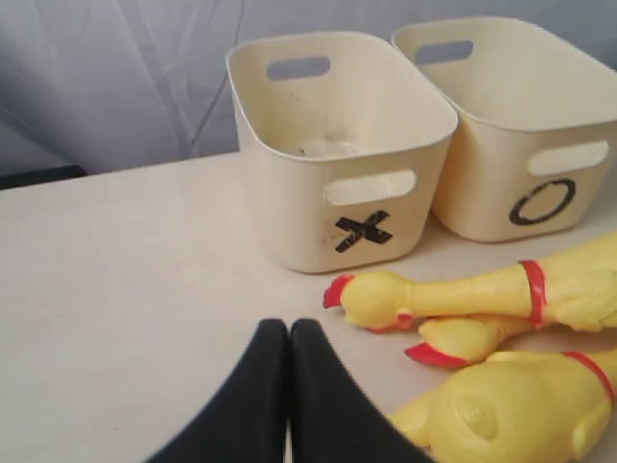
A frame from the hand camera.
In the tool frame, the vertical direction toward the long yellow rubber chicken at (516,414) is down.
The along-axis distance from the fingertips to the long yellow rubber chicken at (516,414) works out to 16.5 cm.
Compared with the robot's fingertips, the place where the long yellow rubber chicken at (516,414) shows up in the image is lower.
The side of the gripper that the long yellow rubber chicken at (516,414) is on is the right.
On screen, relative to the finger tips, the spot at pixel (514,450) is lower.
